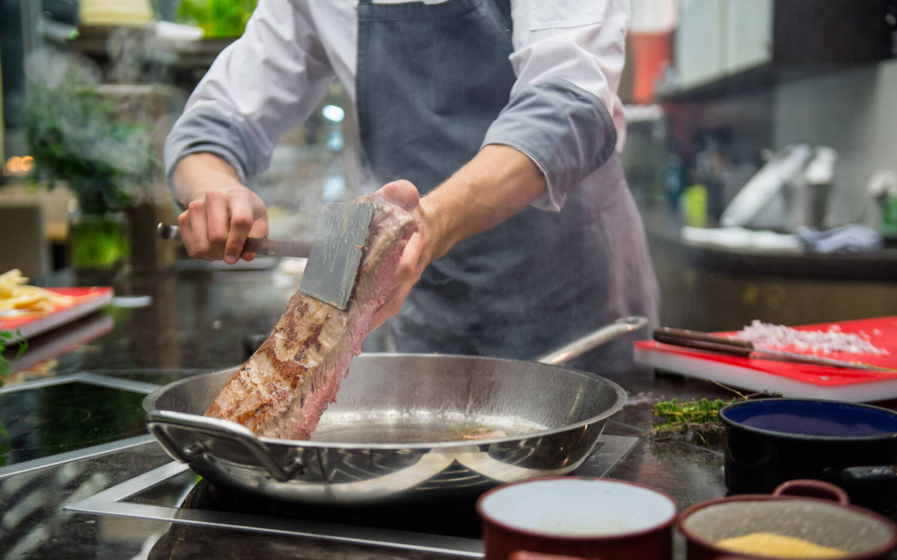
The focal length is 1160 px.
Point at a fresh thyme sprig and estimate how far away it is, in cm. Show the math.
Pixel: (695, 415)
Endpoints: (651, 428), (780, 393)
Size in pixels = sqrt((780 - 651)^2 + (428 - 393)^2) = 134 px
Real size ≈ 9.9 cm
Depth = focal length * real size / size in pixels = 1160 * 9.9 / 134 = 85.7 cm
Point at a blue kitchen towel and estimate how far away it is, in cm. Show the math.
Pixel: (841, 239)
Endpoints: (798, 238), (882, 239)
Size in pixels = sqrt((882 - 798)^2 + (239 - 238)^2) = 84 px
Real size ≈ 14.9 cm
Depth = focal length * real size / size in pixels = 1160 * 14.9 / 84 = 205.8 cm
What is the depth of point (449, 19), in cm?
116.4
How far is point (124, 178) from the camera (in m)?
1.809
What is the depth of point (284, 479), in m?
0.683
